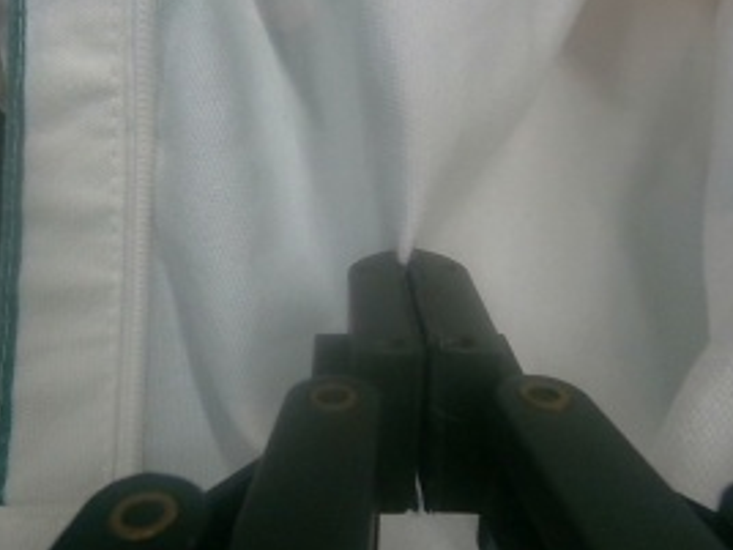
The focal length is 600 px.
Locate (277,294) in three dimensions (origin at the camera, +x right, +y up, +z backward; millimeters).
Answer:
(-22, -5, -144)

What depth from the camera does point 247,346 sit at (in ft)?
0.464

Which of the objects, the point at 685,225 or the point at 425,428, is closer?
the point at 425,428

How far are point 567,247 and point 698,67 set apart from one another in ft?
0.209

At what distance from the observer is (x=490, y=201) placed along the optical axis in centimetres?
17.0

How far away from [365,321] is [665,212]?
0.119 meters

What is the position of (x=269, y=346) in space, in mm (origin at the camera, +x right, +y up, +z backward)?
(-23, -17, -142)

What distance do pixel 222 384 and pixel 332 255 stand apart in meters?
0.040

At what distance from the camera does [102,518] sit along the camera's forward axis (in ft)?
0.185

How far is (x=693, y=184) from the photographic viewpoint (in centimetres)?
17.1

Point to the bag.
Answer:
(318, 116)

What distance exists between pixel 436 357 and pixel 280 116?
0.299 feet

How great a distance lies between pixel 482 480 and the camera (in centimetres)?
7.8

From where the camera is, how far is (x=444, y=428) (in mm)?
79

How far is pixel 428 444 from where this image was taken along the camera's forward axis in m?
0.081

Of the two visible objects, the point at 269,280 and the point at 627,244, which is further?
the point at 627,244

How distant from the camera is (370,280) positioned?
11.1cm

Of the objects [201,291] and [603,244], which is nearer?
[201,291]
